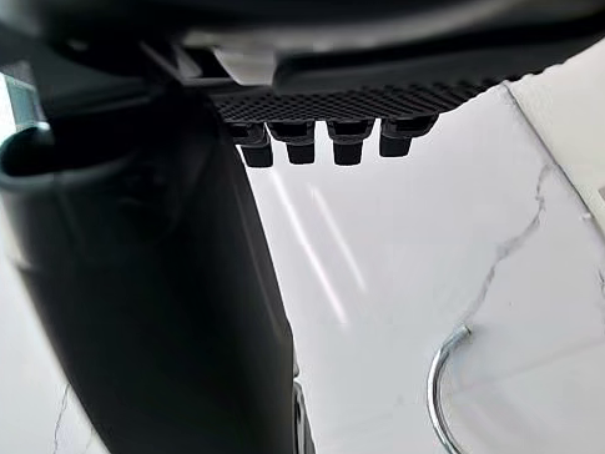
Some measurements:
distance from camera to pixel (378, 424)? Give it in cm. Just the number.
57.2
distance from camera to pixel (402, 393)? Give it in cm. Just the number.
56.0
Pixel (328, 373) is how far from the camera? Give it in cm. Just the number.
61.7
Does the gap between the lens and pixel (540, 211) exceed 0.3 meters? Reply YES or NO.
YES
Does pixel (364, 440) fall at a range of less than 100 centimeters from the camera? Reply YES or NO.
YES
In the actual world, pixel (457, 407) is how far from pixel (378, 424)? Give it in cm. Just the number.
12.2
